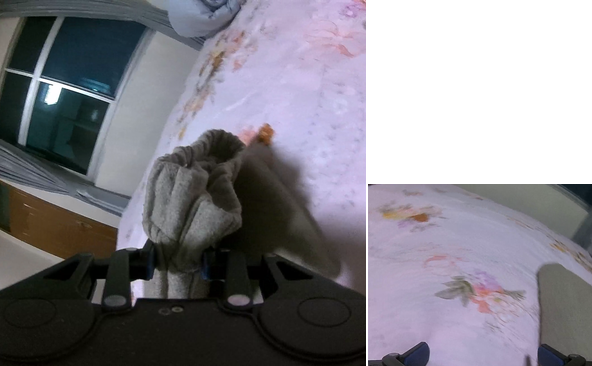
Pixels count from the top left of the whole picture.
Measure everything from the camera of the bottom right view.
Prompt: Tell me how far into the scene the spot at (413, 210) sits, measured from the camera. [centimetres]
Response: It's roughly 44.9 centimetres from the lens.

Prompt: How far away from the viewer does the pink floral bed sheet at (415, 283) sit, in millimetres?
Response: 198 millimetres or so.

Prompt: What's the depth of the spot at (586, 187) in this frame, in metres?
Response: 1.444 metres, roughly.

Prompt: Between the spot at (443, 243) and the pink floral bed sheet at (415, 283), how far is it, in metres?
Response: 0.144 metres or so.

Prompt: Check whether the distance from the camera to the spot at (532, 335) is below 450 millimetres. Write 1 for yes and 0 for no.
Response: 1

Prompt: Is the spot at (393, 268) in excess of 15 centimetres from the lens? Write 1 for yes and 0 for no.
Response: 1

